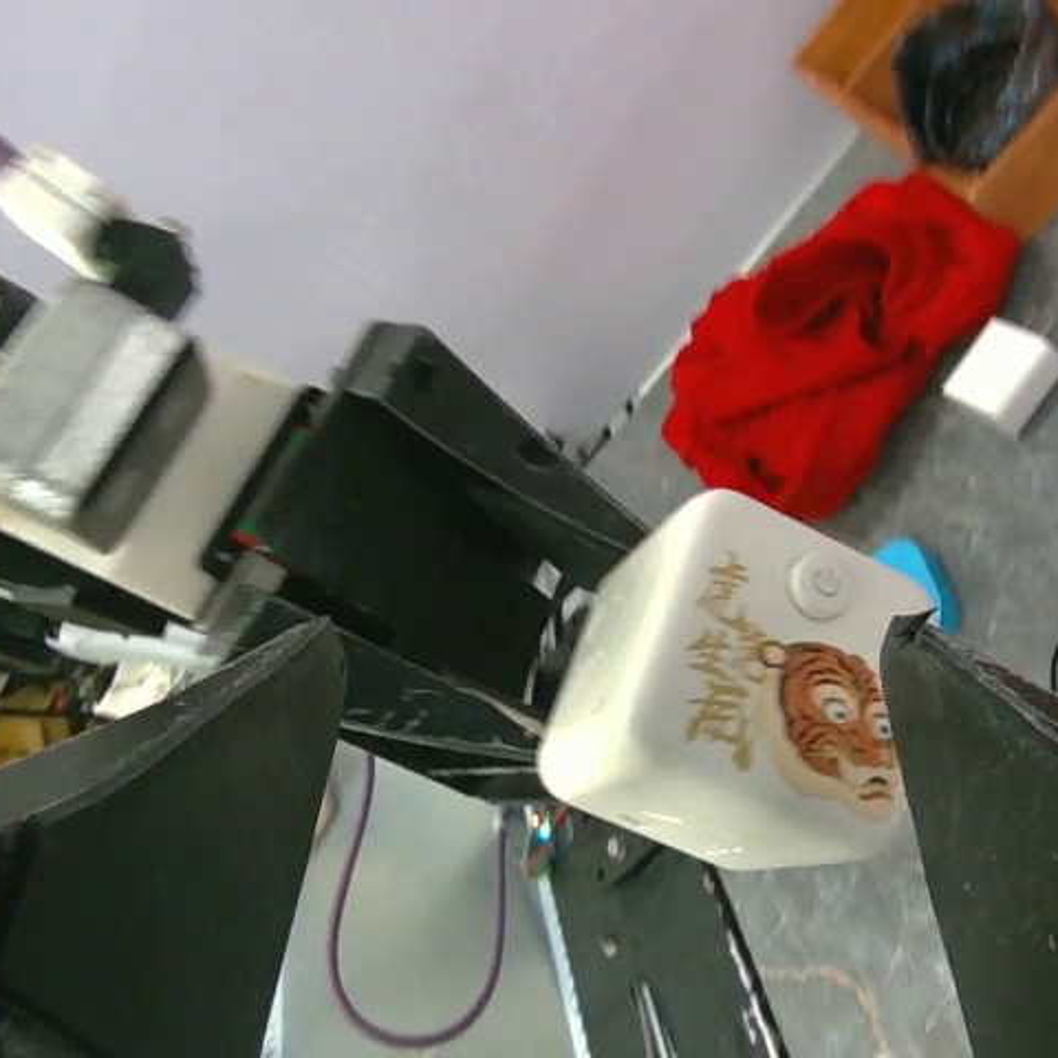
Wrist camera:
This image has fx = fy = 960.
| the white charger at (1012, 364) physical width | 1.7 inches |
